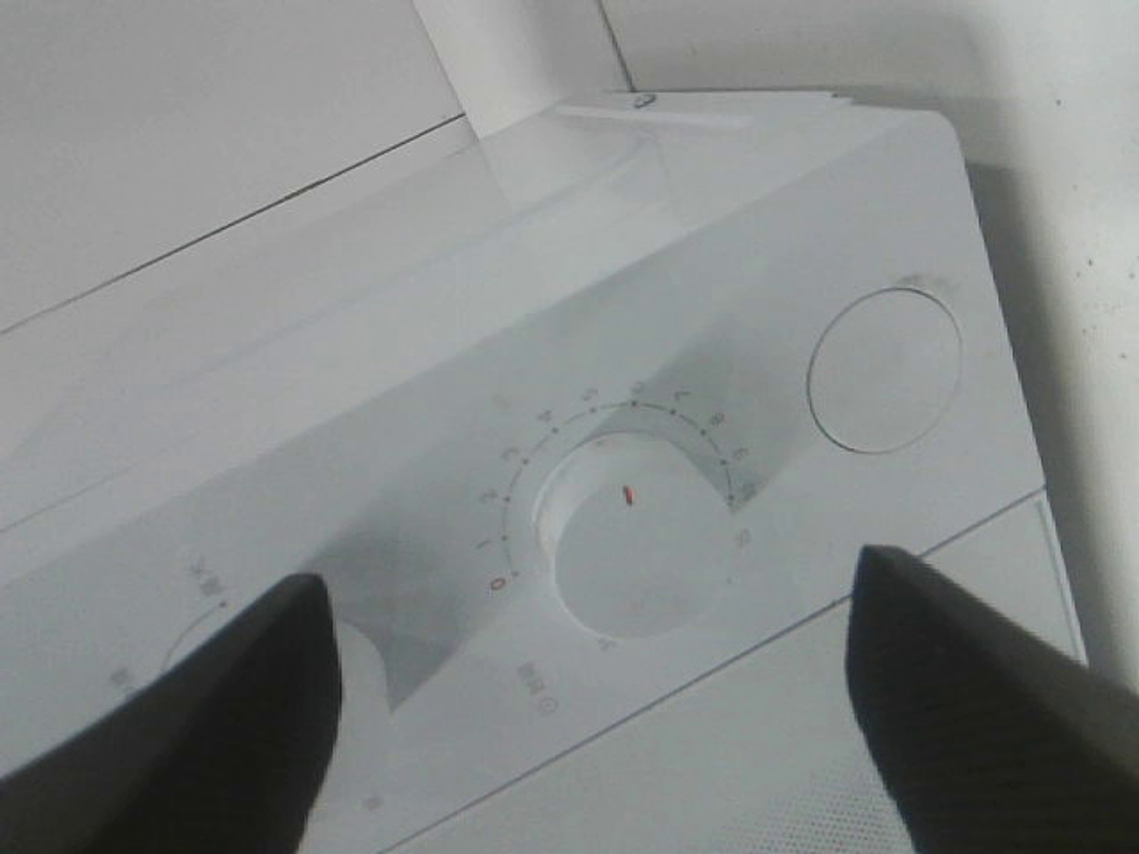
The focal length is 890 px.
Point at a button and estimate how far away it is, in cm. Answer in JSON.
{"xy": [883, 372], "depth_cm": 18.3}
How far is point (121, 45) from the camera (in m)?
0.66
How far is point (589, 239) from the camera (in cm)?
18.6
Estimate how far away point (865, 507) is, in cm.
19.2
